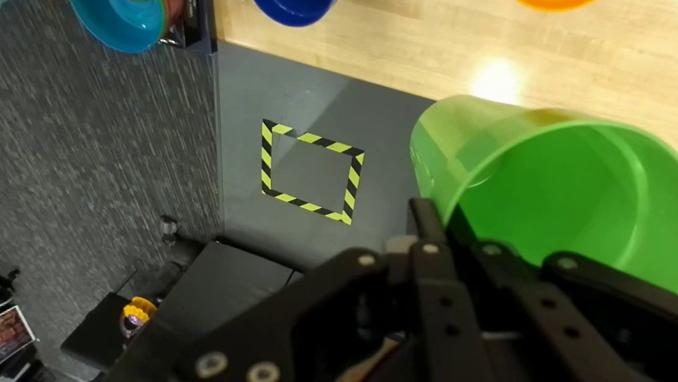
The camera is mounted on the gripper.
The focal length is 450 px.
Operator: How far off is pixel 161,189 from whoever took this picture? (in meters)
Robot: 2.555 meters, roughly.
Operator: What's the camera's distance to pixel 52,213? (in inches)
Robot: It's roughly 123.9 inches from the lens.
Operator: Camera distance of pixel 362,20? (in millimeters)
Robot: The depth is 550 millimeters.
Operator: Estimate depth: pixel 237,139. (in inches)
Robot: It's about 82.7 inches away.
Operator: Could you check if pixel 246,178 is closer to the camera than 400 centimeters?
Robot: Yes.
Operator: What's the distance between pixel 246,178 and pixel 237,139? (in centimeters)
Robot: I get 23.0 centimeters.
